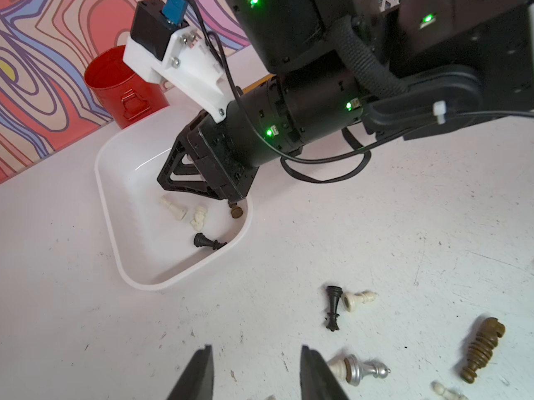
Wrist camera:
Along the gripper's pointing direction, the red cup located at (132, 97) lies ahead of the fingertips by 0.360 meters.
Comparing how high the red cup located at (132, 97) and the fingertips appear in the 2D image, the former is higher.
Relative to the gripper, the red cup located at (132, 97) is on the left.
